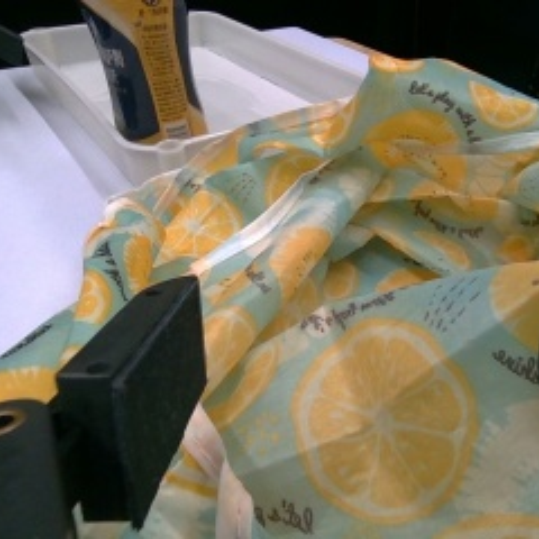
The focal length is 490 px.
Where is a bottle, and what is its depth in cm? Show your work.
Pixel: (138, 28)
Edges: (107, 73), (189, 60)
Size in pixels = √((189 − 107)² + (73 − 60)²) = 83 px
Actual size ≈ 4.9 cm
Depth = focal length × actual size ÷ size in pixels = 490 × 4.9 ÷ 83 = 28.9 cm
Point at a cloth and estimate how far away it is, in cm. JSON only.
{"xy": [373, 221], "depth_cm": 24.6}
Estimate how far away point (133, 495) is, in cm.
6.7
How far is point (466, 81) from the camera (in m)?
0.221
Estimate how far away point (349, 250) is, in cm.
24.9
